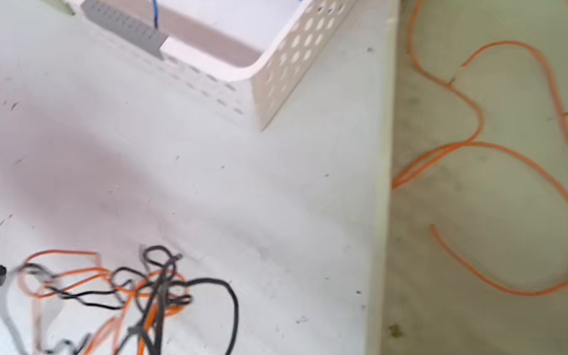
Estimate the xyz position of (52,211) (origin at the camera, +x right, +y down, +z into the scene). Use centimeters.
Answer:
(-18.0, 2.7, 30.8)

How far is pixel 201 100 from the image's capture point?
0.333m

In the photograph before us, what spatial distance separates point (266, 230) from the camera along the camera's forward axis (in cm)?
29.8

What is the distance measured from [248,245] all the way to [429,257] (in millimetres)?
103

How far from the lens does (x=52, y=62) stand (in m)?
0.365

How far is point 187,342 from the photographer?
0.273 meters

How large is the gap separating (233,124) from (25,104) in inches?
7.75

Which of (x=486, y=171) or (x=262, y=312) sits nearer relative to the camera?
(x=262, y=312)

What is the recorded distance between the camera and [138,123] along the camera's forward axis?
1.095ft

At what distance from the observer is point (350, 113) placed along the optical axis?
1.077ft

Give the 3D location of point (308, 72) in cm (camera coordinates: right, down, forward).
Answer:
(1.5, -7.6, 34.4)

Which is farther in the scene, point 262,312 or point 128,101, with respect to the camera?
point 128,101

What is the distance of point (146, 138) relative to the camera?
1.078 feet

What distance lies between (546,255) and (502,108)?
0.086 meters

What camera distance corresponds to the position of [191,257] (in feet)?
0.959

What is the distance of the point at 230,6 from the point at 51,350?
29.1cm

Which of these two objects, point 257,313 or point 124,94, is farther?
point 124,94

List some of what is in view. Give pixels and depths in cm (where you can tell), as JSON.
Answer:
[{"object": "table", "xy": [94, 175], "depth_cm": 31.8}, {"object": "tangled cables", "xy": [134, 329]}, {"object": "white basket", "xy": [314, 42]}, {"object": "orange cable", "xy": [481, 145]}, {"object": "pale green basket", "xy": [384, 270]}]
